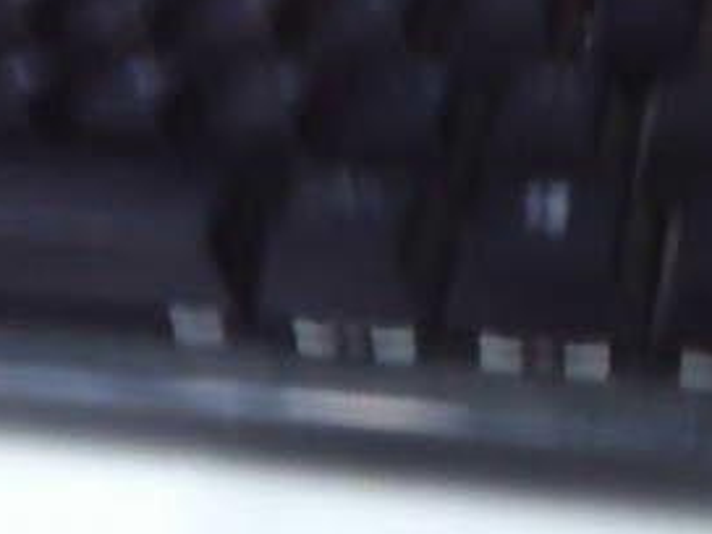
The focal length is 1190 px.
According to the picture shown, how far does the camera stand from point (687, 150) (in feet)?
0.433

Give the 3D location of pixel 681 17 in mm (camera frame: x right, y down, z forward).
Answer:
(40, -30, 145)

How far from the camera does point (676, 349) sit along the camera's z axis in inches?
4.95

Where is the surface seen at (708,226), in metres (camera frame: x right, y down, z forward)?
(0.037, -0.004, 0.125)

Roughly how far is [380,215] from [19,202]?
1.80 inches

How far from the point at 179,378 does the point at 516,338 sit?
0.042 metres

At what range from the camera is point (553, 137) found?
13.8cm

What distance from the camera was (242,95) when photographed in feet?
0.504

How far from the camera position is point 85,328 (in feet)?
0.505

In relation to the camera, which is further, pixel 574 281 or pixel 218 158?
pixel 218 158

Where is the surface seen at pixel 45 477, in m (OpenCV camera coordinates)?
(-0.043, 0.029, 0.168)

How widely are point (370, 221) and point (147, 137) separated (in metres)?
0.034

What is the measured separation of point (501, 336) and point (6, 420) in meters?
0.081

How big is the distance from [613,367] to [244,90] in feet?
0.193

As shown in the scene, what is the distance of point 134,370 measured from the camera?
0.490ft

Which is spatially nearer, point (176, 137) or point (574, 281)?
point (574, 281)

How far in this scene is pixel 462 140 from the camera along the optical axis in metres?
0.143

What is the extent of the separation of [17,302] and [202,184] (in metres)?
0.031

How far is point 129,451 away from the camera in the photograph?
0.168 m

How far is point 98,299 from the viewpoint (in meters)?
0.151
